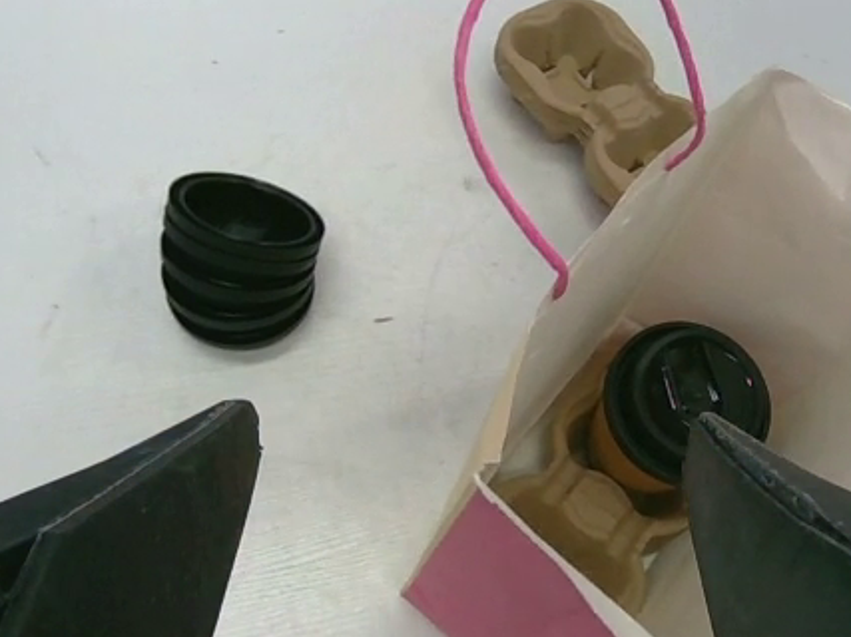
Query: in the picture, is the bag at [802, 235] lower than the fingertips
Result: No.
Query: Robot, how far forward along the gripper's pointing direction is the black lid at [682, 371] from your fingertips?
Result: Looks like 16.0 cm.
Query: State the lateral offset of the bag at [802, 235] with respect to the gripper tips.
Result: 13.9 cm to the right, roughly.
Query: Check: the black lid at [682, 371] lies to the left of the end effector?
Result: no
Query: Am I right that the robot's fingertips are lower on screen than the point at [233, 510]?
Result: No.
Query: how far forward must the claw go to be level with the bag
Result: Something like 17.4 cm.
